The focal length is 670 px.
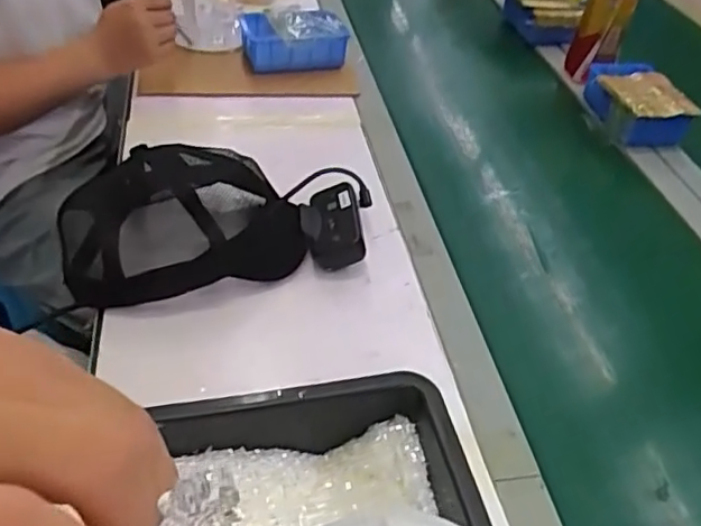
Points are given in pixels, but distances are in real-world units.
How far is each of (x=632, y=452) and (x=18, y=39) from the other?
83.0cm

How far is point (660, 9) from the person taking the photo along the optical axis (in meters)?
1.085

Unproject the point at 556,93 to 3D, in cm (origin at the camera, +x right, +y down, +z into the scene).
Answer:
(32.5, -26.7, 104.8)

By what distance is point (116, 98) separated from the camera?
108.9 centimetres

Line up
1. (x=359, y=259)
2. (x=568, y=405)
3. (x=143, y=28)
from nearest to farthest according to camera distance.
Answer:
(x=568, y=405), (x=359, y=259), (x=143, y=28)

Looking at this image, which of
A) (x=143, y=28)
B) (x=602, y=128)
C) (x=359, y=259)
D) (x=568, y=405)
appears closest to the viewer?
(x=568, y=405)

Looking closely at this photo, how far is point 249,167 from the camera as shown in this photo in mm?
647

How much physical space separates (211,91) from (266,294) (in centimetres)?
40.2

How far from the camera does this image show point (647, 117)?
85.2 centimetres

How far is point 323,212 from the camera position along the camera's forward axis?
68.7cm

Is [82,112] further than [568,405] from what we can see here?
Yes

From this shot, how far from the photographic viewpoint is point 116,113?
3.677ft

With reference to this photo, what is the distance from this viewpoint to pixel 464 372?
23.16 inches

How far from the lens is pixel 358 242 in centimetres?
64.9

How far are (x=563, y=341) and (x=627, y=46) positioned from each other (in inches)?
26.90

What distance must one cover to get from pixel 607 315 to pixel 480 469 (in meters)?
0.250

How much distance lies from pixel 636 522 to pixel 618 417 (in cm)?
9.3

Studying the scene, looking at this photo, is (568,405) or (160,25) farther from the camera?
(160,25)

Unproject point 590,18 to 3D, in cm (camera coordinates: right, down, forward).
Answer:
(34.2, -34.9, 94.8)

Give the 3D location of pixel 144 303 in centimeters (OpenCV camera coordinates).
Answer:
(-18.2, 3.6, 59.0)

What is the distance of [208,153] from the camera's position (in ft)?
2.039

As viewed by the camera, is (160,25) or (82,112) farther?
(82,112)

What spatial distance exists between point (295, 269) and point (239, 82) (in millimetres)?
401
